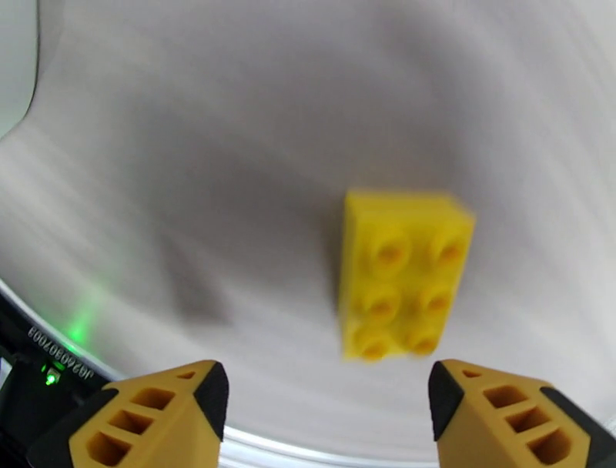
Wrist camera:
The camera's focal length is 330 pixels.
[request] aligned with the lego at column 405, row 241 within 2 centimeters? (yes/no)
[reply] no
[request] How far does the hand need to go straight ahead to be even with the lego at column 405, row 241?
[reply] It's 0.3 inches.
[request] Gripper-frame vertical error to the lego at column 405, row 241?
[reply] It's 1.8 inches up.
